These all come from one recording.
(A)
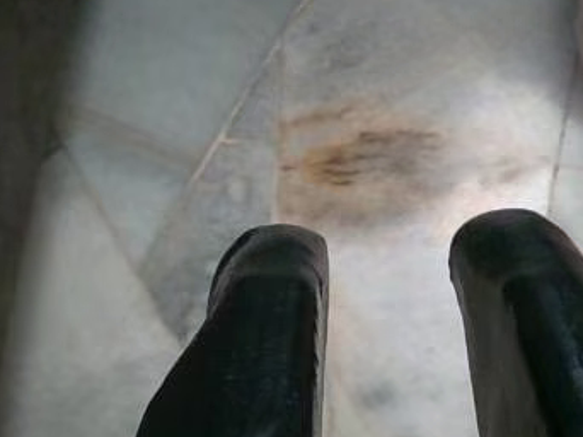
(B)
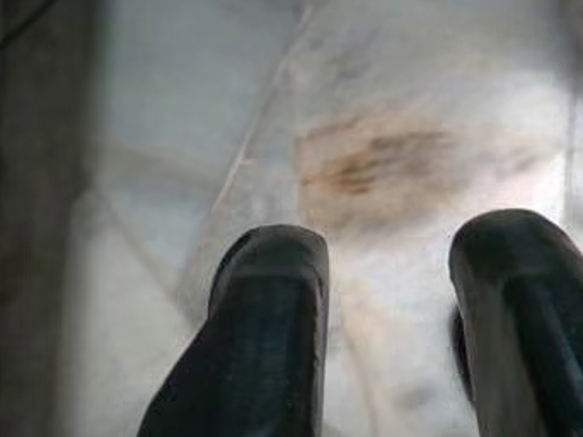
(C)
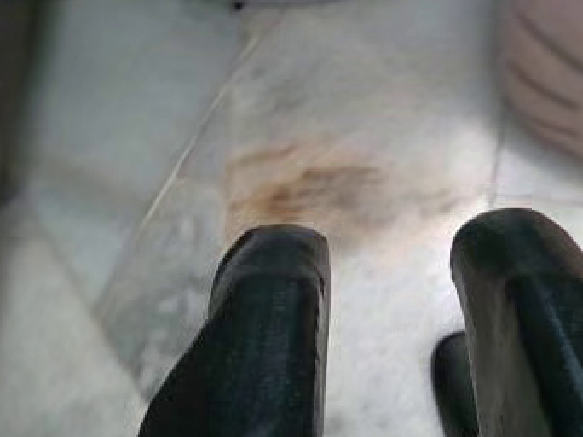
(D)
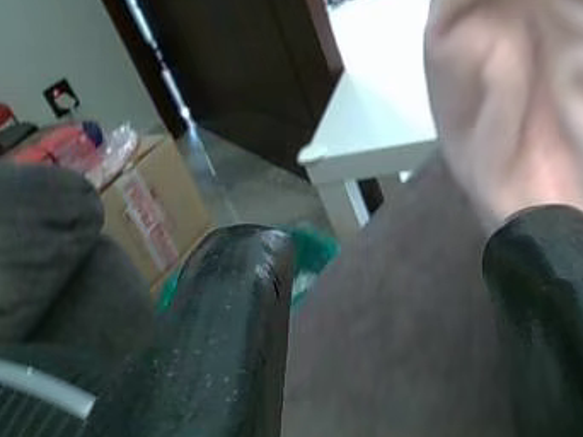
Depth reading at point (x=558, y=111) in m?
The range from the camera to point (x=558, y=111) is 0.201 metres.
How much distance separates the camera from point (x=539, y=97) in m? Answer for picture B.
The distance between the lens and point (x=539, y=97) is 0.612 metres.
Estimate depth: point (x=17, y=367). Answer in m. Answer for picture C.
Relative to the camera, point (x=17, y=367) sits at a depth of 0.713 metres.
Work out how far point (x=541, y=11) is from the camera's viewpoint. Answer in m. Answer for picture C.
Point (x=541, y=11) sits 0.479 metres from the camera.
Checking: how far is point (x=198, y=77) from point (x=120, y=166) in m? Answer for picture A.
The distance separating point (x=198, y=77) and point (x=120, y=166) is roughly 0.117 metres.
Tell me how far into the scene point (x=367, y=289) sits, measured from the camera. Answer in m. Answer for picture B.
The scene depth at point (x=367, y=289) is 0.672 metres.
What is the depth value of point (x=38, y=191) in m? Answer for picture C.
The photo places point (x=38, y=191) at a depth of 0.729 metres.
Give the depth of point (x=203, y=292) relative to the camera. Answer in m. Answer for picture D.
From the lens, point (x=203, y=292) is about 0.077 metres away.
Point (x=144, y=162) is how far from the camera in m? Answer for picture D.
The distance from the camera to point (x=144, y=162) is 1.084 metres.
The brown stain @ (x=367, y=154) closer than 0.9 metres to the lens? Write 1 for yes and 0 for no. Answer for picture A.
1
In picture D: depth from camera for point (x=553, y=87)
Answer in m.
The distance from the camera to point (x=553, y=87) is 0.200 metres.
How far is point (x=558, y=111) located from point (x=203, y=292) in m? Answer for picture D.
Point (x=558, y=111) and point (x=203, y=292) sit about 0.158 metres from each other.
